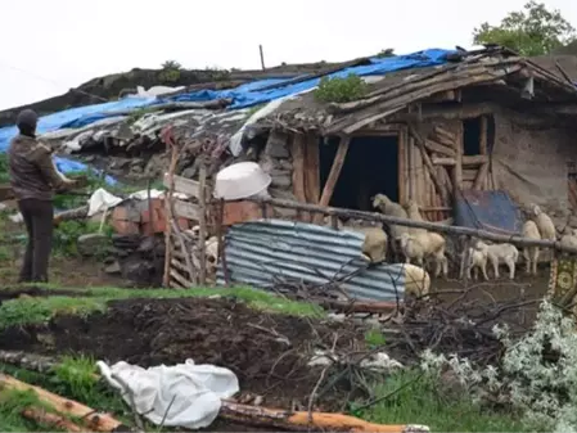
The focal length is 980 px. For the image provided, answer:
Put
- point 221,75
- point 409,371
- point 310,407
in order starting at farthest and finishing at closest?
point 221,75, point 409,371, point 310,407

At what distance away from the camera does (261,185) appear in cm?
1293

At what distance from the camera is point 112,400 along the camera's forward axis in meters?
5.53

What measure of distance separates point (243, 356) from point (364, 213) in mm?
4080

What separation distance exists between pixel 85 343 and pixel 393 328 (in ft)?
7.29

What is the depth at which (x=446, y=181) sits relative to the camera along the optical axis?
49.8ft

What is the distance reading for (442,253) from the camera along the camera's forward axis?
13.5m

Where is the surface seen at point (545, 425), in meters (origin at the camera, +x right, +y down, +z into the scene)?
(1.39, 1.13, 5.25)

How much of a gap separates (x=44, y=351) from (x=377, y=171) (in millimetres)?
11923

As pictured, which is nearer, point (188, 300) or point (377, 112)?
point (188, 300)

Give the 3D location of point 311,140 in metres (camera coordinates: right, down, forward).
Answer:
(0.34, -1.11, 14.32)

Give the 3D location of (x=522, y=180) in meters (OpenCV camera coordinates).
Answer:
(3.85, -0.59, 16.04)

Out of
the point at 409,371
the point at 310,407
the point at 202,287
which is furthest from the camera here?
the point at 202,287

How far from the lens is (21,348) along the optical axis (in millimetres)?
6626

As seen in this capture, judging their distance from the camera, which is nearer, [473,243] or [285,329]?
[285,329]

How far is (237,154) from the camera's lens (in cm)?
1434

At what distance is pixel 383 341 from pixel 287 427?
1839 millimetres

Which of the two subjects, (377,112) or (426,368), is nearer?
(426,368)

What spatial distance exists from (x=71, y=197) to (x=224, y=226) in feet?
15.7

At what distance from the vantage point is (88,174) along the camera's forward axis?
17.4 metres

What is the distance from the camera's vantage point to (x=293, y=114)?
13.7 m

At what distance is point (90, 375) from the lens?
561 centimetres

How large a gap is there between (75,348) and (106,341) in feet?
0.76
